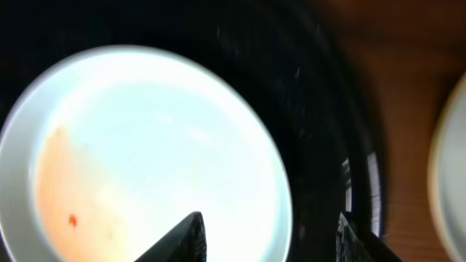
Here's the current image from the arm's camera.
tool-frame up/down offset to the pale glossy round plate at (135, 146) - Down by 2.2 centimeters
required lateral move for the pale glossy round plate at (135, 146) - Left
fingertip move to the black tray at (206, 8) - Left by 3.6 centimeters / up by 5.9 centimeters / forward by 11.7 centimeters
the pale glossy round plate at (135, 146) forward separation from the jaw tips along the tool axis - 10.0 centimeters
